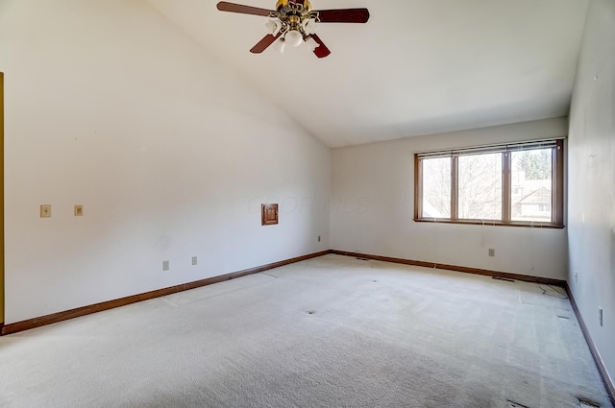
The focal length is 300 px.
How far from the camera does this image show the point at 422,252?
213 inches

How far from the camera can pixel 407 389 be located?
6.24ft

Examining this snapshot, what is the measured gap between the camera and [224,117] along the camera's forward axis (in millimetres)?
4480

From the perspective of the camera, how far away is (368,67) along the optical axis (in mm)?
3867

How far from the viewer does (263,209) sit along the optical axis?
16.7 feet

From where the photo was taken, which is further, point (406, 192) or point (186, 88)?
point (406, 192)

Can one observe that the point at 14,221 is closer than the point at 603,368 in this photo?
No

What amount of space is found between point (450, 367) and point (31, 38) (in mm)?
4632

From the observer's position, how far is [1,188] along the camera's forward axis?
2.68 m

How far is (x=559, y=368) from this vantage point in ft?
7.06

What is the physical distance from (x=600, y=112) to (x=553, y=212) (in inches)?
107

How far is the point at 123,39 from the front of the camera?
342 cm

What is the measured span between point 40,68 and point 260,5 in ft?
7.49

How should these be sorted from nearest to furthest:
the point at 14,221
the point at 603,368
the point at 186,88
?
the point at 603,368, the point at 14,221, the point at 186,88

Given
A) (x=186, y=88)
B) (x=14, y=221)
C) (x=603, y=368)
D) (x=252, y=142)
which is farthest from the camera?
(x=252, y=142)

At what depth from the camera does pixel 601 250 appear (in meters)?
2.13

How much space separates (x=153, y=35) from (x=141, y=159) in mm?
1572

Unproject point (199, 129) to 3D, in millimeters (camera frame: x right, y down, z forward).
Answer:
(-1521, -1055, 4168)

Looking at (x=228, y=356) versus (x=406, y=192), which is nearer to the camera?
(x=228, y=356)

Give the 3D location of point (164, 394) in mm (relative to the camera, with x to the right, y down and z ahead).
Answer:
(-895, 1193, 1856)

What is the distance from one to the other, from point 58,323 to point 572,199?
5798 millimetres

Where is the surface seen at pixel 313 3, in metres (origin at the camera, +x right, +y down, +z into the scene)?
(0.07, -2.12, 3.12)

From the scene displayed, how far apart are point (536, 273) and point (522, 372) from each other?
291 cm
